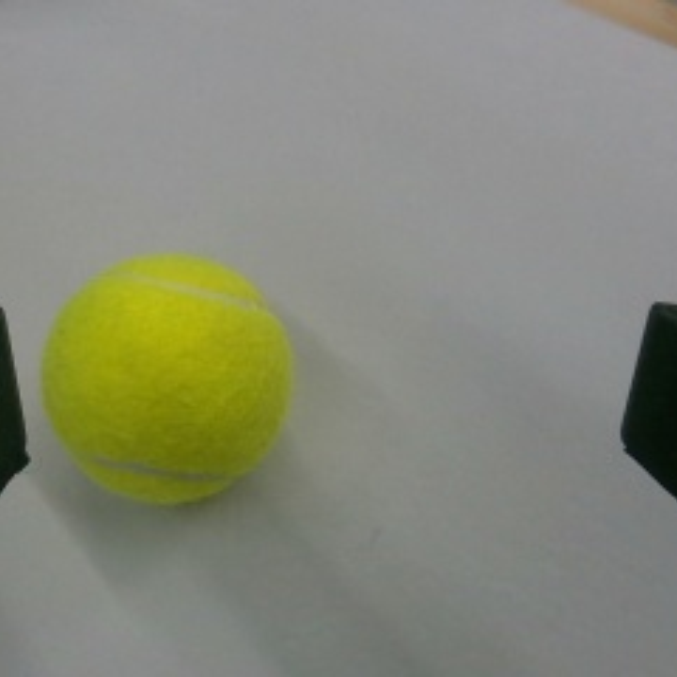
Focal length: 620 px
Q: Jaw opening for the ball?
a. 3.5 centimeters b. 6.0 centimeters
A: b. 6.0 centimeters
